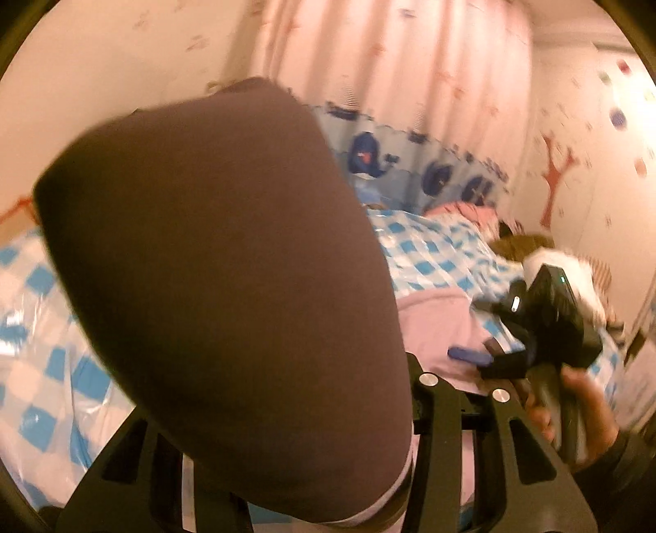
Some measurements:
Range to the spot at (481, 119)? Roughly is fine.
112cm
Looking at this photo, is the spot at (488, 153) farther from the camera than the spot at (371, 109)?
yes
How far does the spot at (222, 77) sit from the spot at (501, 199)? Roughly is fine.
192cm
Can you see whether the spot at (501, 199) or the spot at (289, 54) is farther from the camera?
the spot at (501, 199)
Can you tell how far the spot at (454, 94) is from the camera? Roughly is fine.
102cm
